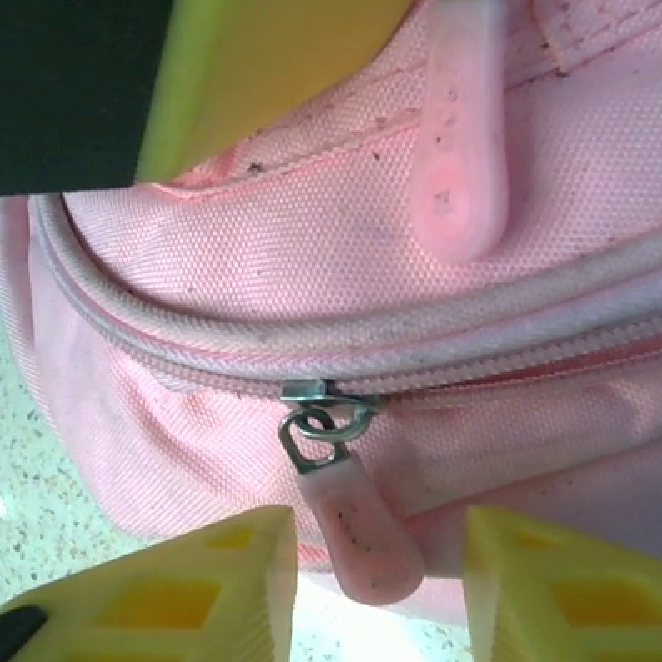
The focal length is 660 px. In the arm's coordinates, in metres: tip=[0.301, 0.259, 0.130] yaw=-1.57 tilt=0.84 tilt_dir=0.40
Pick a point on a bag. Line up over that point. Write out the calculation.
Bag: at (634, 224)
Going straight down, the gripper lands at: (387, 536)
Offset right in the image: about 0.039 m
Offset up in the image: about 0.036 m
Image right, in the arm's axes = (cos(yaw), sin(yaw)) = (cos(-1.57), sin(-1.57)) = (0.001, -1.000)
Image up, in the arm's axes = (-sin(yaw), cos(yaw)) = (1.000, 0.001)
Move = offset right * image right + offset up * image up = 0.039 * (0.001, -1.000) + 0.036 * (1.000, 0.001) = (0.036, -0.039) m
Goal = tip + move = (0.301, 0.259) + (0.036, -0.039) = (0.337, 0.220) m
Length of the move = sqrt(0.036^2 + (-0.039)^2) = 0.053 m
Already lined up (within 0.02 m)? 0.053 >= 0.02, so no
